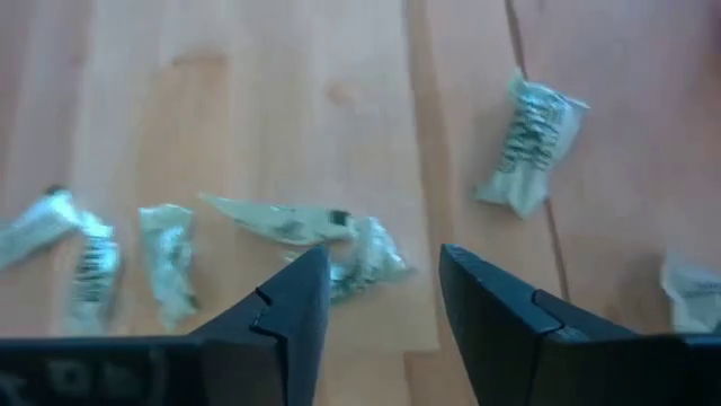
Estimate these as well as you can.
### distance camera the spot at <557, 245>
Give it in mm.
130 millimetres

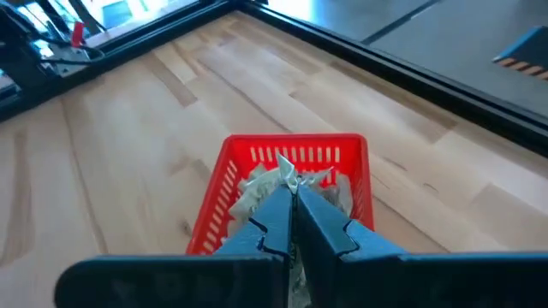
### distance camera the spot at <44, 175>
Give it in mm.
331 millimetres

